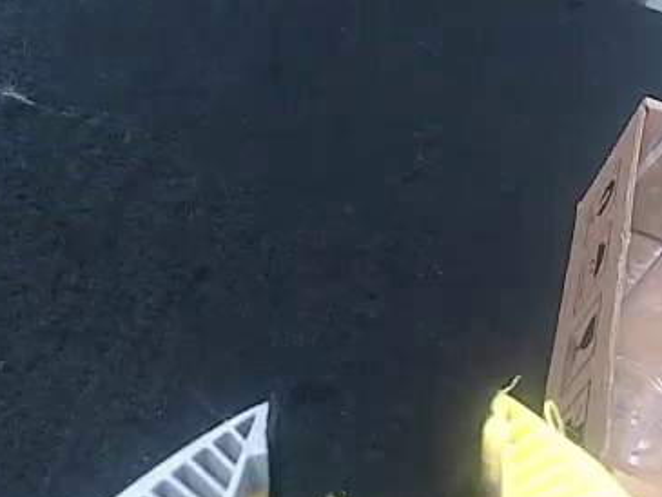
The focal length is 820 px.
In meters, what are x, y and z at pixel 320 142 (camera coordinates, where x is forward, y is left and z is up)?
(0.296, 0.004, 0.038)

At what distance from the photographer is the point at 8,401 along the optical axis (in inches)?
8.27

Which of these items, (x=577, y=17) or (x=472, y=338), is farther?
(x=577, y=17)

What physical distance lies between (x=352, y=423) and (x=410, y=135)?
125mm

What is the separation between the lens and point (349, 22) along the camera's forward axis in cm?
34.5

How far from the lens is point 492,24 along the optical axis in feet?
1.209

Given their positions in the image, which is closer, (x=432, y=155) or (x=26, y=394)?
(x=26, y=394)

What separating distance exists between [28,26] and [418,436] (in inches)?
7.88

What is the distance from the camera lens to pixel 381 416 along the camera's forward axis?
22.8cm

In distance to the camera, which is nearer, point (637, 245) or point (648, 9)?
point (637, 245)

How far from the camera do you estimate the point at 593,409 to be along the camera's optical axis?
0.625 feet

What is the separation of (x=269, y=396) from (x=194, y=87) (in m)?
0.127

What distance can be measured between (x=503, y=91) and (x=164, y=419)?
7.88 inches

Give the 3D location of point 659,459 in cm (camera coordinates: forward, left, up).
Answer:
(23.2, -9.4, -6.1)

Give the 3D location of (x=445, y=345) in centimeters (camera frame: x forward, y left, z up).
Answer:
(24.9, -3.5, -2.9)

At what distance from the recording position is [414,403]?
0.233 meters

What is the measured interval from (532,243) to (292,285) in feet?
0.292

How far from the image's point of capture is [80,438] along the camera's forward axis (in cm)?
20.8

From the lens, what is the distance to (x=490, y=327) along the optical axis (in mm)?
256

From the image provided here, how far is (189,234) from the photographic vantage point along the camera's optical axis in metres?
0.256

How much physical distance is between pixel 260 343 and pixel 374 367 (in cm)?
3.4
